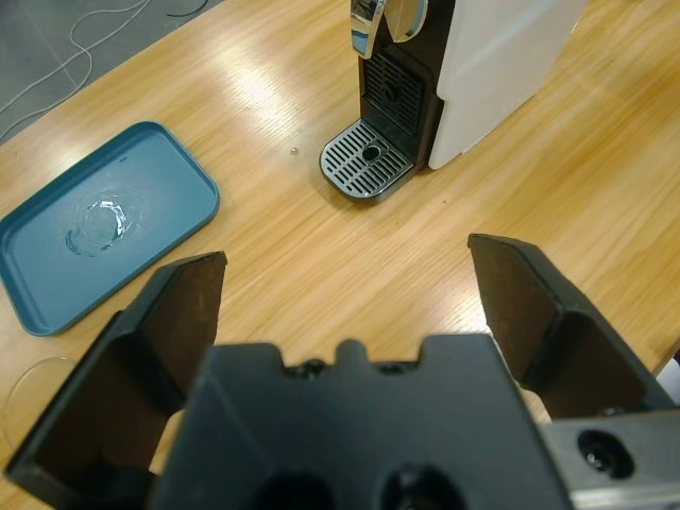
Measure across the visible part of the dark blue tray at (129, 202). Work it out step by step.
Actual size ≈ 24.0 cm
Edges: (8, 292), (189, 156)
Apparent size = sqrt((189 - 8)^2 + (292 - 156)^2) = 226 px
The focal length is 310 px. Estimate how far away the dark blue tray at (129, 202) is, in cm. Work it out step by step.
Distance = focal length * actual size / apparent size = 310 * 24.0 / 226 = 32.9 cm
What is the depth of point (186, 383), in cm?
8.8
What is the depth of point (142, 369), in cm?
7.6
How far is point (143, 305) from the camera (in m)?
0.08
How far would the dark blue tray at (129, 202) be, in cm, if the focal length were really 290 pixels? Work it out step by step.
Distance = focal length * actual size / apparent size = 290 * 24.0 / 226 = 30.8 cm
